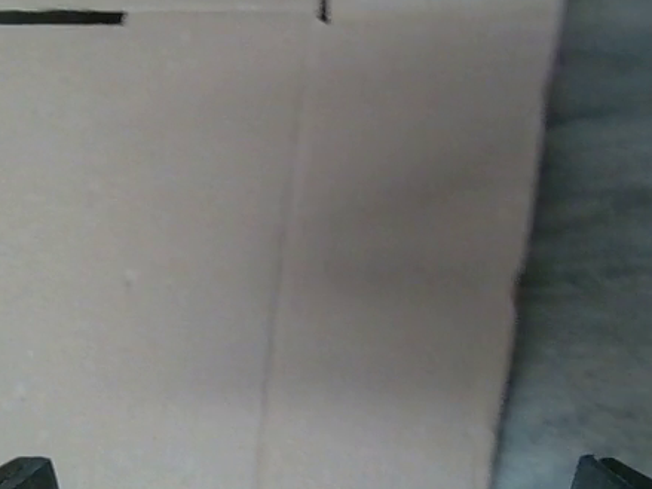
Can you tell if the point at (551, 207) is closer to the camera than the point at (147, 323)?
Yes.
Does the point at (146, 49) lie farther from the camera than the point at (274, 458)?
Yes.
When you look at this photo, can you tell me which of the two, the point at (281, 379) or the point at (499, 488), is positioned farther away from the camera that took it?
point at (281, 379)
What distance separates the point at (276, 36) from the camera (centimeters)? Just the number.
18.3
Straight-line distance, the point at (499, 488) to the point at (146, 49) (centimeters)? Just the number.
17.7
